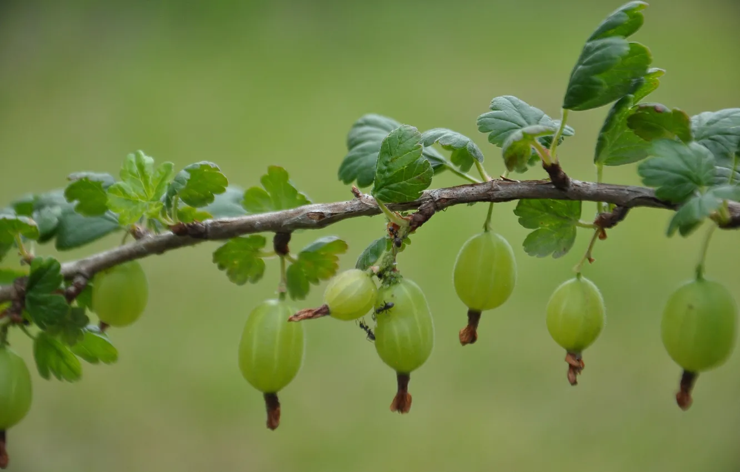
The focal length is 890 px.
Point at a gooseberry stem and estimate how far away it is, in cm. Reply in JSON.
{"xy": [704, 252], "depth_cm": 18.2}
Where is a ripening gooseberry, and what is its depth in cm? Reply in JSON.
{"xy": [403, 334], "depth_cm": 18.6}
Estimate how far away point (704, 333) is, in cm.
17.7
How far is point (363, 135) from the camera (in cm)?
23.3
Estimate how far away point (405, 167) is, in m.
0.185
